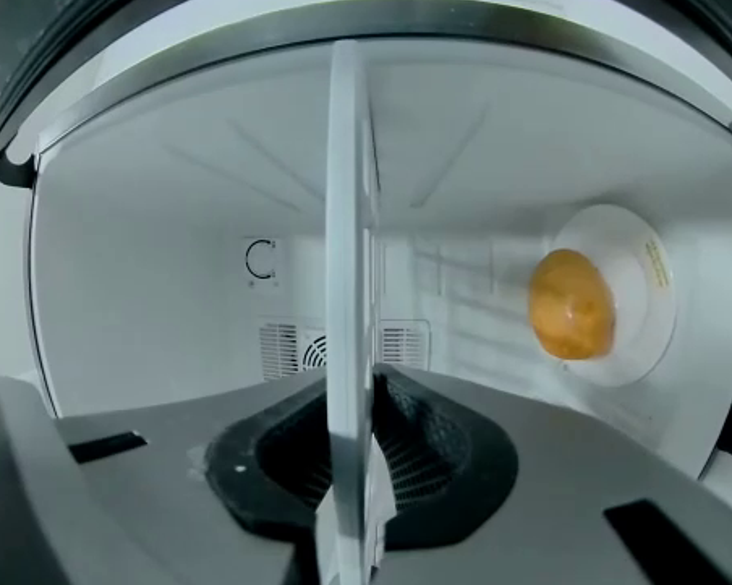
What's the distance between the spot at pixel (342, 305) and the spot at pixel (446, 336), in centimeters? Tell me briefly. About 24.4 cm, straight-line.
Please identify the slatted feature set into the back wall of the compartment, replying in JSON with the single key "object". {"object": "air vent"}
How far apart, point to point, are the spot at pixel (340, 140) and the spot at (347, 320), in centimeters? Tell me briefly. roughly 5.2 cm
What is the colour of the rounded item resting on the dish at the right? Orange-yellow
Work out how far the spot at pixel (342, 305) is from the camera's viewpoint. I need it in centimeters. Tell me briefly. Close to 6.9 cm.
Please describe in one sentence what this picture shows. The picture shows a wide-angle view into a nearly empty white compartment resembling the inside of a refrigerator, with a pale upright panel in the middle and a rounded orange-yellow item on a white dish to the right.
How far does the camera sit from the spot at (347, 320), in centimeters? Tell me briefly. Somewhere near 6.9 cm.
